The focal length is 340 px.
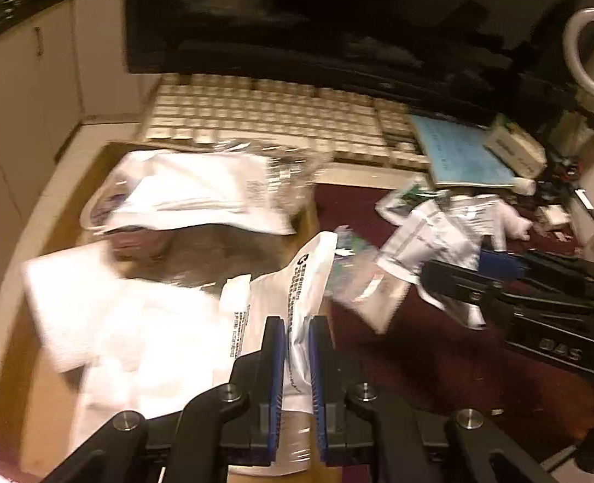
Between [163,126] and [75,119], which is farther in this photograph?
[75,119]

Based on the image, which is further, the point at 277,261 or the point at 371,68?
the point at 371,68

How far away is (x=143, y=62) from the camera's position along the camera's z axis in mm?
351

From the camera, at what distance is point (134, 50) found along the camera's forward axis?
0.335 m

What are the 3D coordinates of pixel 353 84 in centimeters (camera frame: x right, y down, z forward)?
(7.8, -21.8, 42.7)

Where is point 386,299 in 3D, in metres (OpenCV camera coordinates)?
(0.073, 0.047, 0.265)

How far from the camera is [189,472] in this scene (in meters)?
0.052

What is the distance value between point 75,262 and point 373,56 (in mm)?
416

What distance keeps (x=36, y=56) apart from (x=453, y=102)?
4.543 ft

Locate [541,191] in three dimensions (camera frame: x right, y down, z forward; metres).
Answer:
(0.390, -0.079, 0.429)

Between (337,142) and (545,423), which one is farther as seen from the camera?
(337,142)

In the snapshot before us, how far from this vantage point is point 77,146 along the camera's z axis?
4.354 feet

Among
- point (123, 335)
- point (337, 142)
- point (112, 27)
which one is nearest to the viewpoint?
point (123, 335)

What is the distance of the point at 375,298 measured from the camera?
10.25 inches

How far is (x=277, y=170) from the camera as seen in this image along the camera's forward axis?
288mm

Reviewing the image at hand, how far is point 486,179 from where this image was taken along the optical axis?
0.426 m

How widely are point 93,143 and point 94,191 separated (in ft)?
4.715

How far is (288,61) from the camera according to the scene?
387 mm

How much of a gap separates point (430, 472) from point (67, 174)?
1.588m

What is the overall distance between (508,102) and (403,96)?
0.668 feet

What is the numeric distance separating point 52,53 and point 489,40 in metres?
1.494

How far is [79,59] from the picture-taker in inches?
46.46

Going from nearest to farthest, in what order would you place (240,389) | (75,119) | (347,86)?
(240,389)
(347,86)
(75,119)
